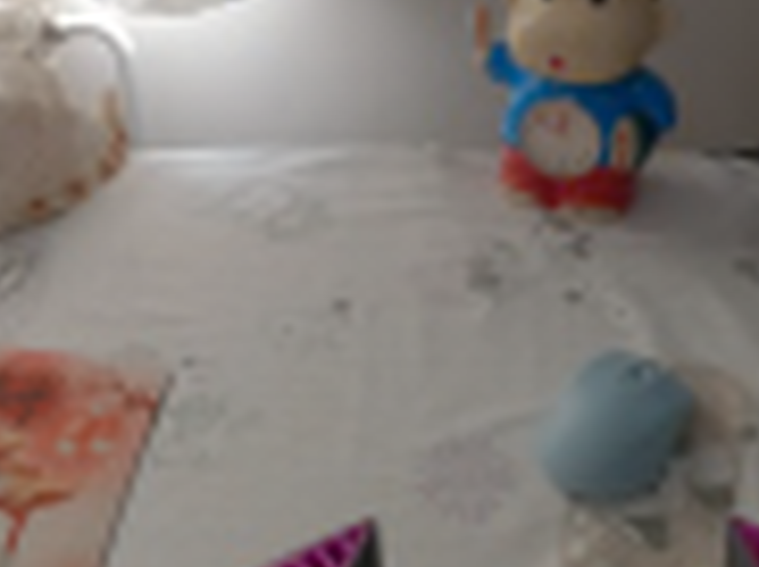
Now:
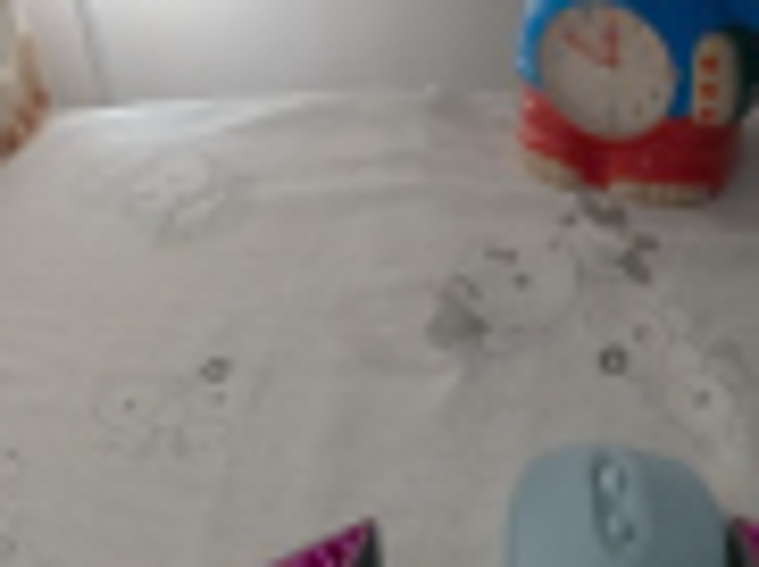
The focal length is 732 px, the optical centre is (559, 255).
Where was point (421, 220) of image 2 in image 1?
[448, 227]
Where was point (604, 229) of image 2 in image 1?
[559, 233]
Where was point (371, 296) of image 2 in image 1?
[428, 267]
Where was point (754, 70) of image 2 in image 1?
[648, 138]
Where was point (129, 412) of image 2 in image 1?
[290, 330]
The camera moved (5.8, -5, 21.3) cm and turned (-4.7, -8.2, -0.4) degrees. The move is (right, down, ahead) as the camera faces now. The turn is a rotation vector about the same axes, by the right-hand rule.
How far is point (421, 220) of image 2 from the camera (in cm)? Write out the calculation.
In image 1: (448, 227)
Lens distortion: small
With the camera's turn undone = (448, 227) rotated by (4.7, 8.2, 0.4) degrees = (554, 167)
Shift in x = 554 - 421 = 133 px
Pixels from centre = 554 - 559 = -5 px
Depth = (focal length * move right - pixels from centre * move ahead) / shift = (732 * 5.8 - (-5) * 21.3) / 133 = (4245.6 - (-106.5)) / 133 = 4352.1 / 133 = 32.7 cm
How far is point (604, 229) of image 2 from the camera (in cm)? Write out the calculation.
In image 1: (559, 233)
Lens distortion: small
With the camera's turn undone = (559, 233) rotated by (4.7, 8.2, 0.4) degrees = (665, 172)
Shift in x = 665 - 604 = 61 px
Pixels from centre = 665 - 559 = 106 px
Depth = (focal length * move right - pixels from centre * move ahead) / shift = (732 * 5.8 - 106 * 21.3) / 61 = (4245.6 - 2257.8) / 61 = 1987.8 / 61 = 32.6 cm
